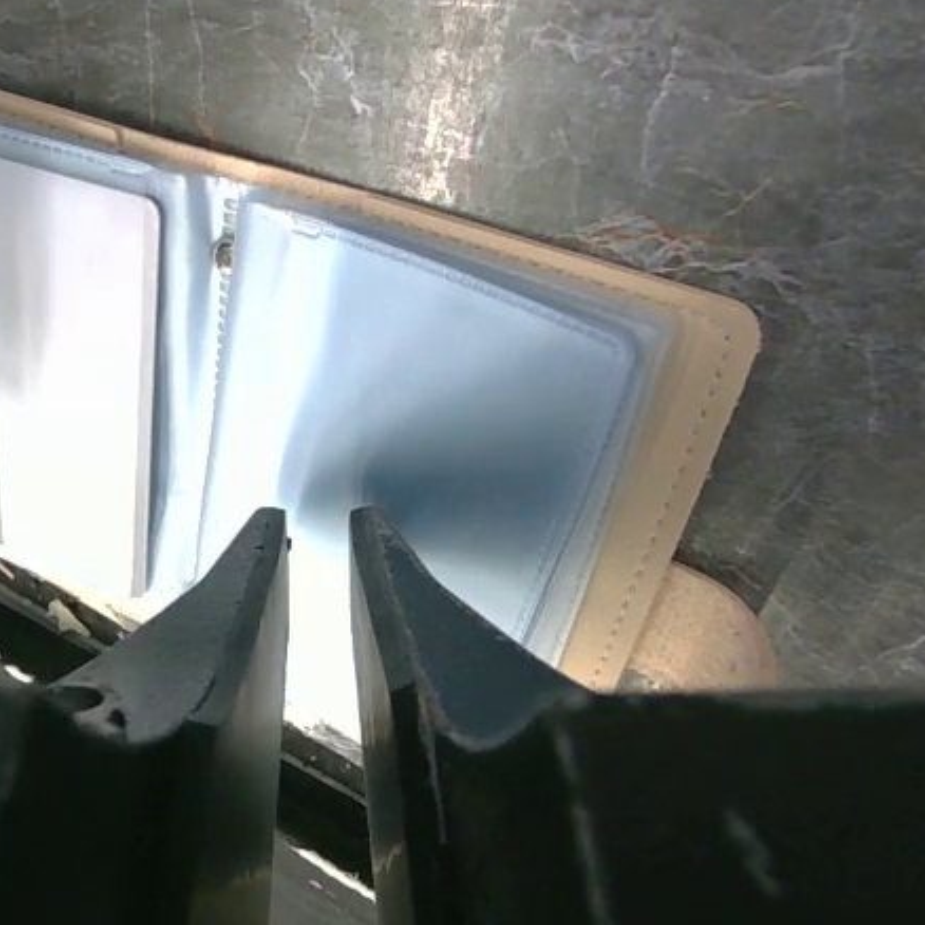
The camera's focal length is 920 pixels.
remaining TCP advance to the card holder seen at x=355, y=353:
1.8cm
